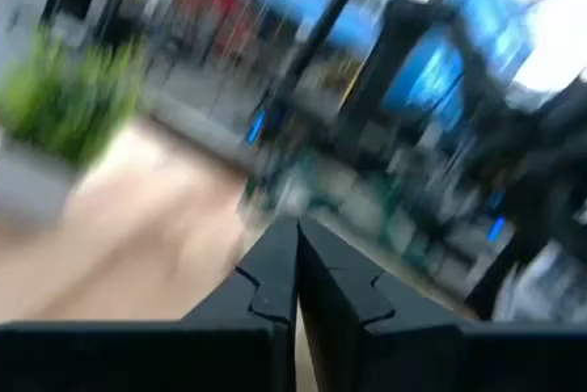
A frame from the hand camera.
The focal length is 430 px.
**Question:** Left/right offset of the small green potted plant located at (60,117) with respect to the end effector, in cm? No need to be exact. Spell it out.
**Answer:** Left: seventeen centimetres.

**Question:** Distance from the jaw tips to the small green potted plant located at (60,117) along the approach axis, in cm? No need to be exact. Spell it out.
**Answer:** Twenty-three centimetres.

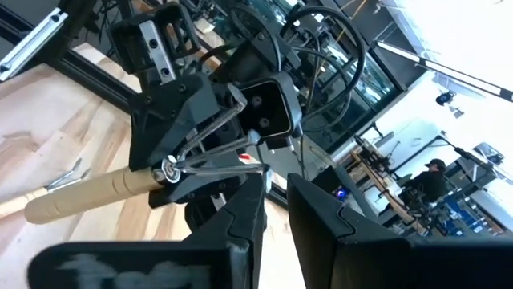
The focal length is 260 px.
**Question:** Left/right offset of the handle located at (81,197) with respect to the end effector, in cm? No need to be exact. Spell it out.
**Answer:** Left: twelve centimetres.

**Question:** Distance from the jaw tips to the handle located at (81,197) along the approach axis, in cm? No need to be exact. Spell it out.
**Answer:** Four centimetres.

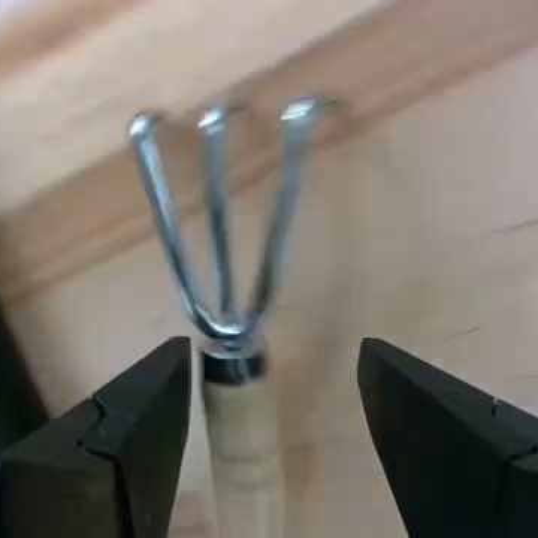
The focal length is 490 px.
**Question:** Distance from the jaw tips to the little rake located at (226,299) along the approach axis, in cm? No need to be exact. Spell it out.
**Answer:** Three centimetres.

